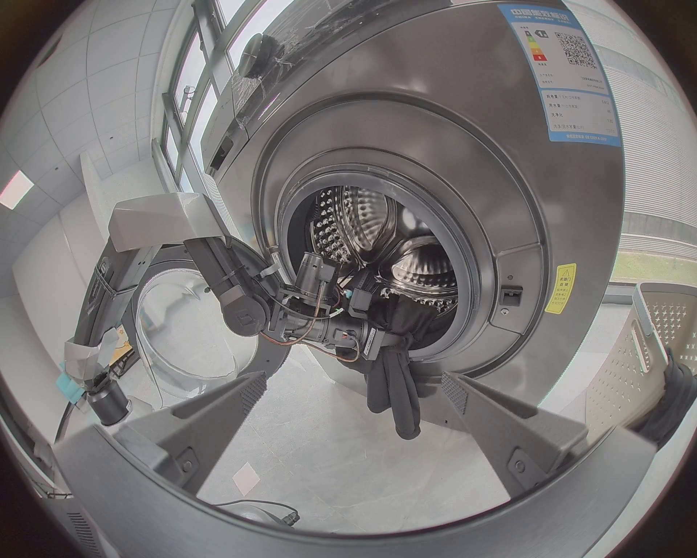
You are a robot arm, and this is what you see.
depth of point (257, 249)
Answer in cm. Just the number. 38.6
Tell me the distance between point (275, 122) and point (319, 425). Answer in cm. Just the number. 75.2
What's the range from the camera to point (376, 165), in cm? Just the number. 16.2
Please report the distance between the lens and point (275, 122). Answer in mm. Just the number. 175
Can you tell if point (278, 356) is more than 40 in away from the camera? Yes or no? No.
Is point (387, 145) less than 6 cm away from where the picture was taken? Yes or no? No.
